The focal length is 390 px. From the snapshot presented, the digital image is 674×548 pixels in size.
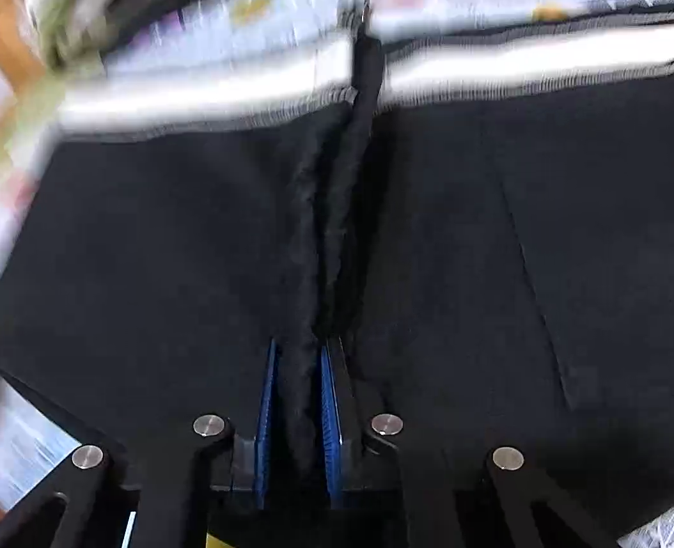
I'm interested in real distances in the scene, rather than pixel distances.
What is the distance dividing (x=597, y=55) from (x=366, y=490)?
0.810 ft

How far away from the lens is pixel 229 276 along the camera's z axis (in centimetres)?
16.1

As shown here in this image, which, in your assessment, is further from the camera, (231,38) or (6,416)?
(231,38)

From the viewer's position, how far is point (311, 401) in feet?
0.38

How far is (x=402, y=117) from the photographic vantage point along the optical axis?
0.651 ft

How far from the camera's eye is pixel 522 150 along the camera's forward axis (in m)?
0.17

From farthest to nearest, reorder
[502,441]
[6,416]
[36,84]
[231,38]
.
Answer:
[36,84] → [231,38] → [6,416] → [502,441]

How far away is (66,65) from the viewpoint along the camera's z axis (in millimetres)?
686

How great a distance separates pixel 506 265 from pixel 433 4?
27.6 cm

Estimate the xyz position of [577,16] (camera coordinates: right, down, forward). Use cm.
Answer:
(16.6, -16.4, 18.3)

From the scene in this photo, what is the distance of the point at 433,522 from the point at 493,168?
0.15 metres

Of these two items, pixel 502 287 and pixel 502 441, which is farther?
pixel 502 287

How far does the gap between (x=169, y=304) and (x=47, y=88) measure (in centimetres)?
97.0

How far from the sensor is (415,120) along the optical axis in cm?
19.5

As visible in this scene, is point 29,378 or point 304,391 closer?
point 304,391

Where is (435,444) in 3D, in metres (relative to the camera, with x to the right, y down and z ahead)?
(0.021, 0.036, 0.075)

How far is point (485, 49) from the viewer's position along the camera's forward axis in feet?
0.67

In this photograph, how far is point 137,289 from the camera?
174mm

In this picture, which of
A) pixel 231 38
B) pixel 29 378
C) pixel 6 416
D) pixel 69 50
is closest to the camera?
pixel 29 378

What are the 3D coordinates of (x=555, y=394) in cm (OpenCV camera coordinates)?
(7.4, 4.1, 11.5)

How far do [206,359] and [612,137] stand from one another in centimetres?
21.0

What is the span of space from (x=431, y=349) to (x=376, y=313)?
0.082 feet

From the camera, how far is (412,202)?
17.0cm
